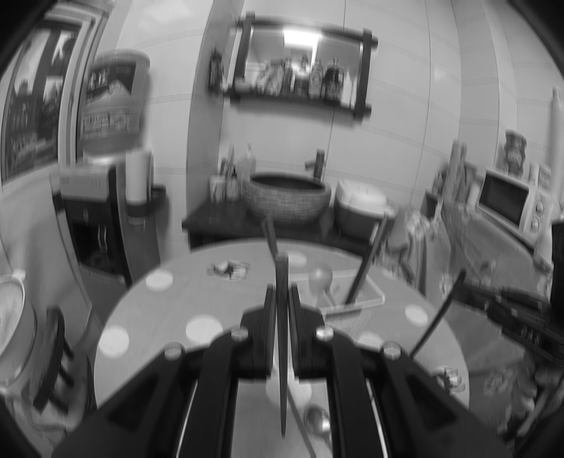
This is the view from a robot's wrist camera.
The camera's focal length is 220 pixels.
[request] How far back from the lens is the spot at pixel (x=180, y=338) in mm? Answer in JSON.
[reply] {"estimate_mm": 324}
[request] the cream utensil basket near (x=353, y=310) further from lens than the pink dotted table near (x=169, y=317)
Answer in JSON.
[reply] {"estimate": false}
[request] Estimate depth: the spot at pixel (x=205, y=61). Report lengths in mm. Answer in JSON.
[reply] {"estimate_mm": 605}
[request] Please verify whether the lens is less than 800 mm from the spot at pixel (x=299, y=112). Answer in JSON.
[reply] {"estimate": false}
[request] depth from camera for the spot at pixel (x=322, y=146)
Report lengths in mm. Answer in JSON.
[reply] {"estimate_mm": 1072}
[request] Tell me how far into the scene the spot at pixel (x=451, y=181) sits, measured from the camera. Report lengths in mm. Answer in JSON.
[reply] {"estimate_mm": 904}
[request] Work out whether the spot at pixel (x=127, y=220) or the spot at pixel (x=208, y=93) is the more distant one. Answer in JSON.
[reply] {"estimate": "spot at pixel (x=208, y=93)"}
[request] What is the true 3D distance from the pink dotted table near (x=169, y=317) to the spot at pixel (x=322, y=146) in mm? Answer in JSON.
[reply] {"estimate_mm": 1053}
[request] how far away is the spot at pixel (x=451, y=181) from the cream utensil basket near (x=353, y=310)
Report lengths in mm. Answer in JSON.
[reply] {"estimate_mm": 1150}
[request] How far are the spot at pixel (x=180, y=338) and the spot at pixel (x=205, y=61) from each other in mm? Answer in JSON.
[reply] {"estimate_mm": 932}
